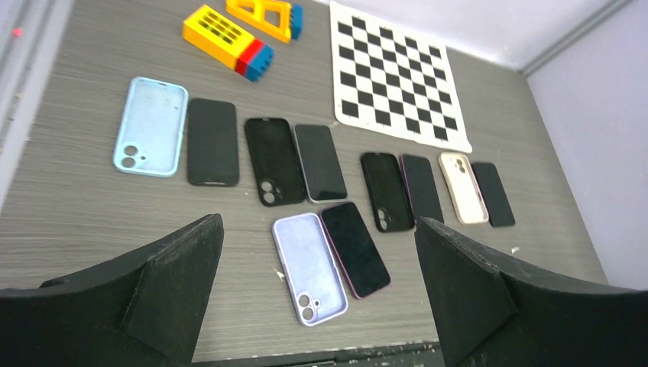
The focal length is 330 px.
- How much distance separates the camera from the empty lilac phone case at (309, 267)? (Unit: cm) Roughly is fine. Answer in a sentence.
- Relative to the camera, the empty lilac phone case at (309, 267) sits at a depth of 47 centimetres.
- What's the camera's distance to the dark phone at (355, 248)? (Unit: cm) Roughly is fine. Answer in a sentence.
- Relative to the camera, the dark phone at (355, 248) sits at a depth of 51 centimetres.
- At what distance from the camera does the spot at pixel (561, 185) appear? (Unit: cm) Roughly is fine. Answer in a sentence.
- Along the camera's viewing axis, the spot at pixel (561, 185) is 84 centimetres out.
- Give me the range from the camera to the spot at pixel (104, 94). (Unit: cm) Roughly is fine. Answer in a sentence.
- The distance from the camera to the spot at pixel (104, 94) is 46 centimetres.
